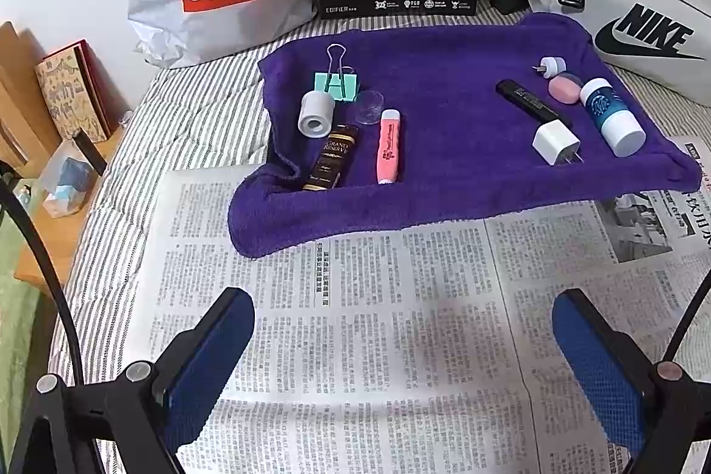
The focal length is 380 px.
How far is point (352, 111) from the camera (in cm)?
33.7
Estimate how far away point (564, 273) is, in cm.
24.3
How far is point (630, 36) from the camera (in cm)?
35.6
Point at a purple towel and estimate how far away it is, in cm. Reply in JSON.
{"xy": [468, 160], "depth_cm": 30.1}
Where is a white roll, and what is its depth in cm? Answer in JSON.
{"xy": [316, 119], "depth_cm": 30.1}
